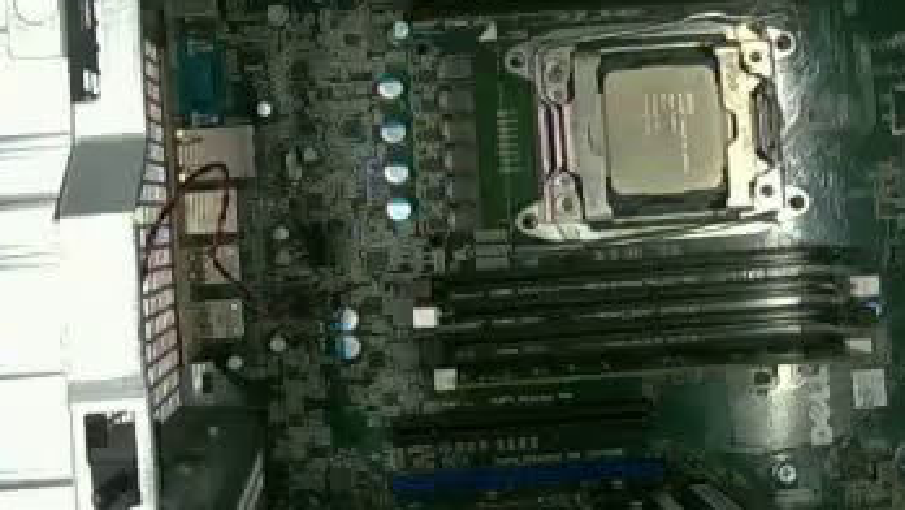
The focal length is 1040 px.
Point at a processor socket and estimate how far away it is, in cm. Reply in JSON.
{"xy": [661, 115], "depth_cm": 35.3}
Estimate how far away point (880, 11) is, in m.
0.363
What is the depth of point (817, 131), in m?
0.361
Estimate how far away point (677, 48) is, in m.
0.355
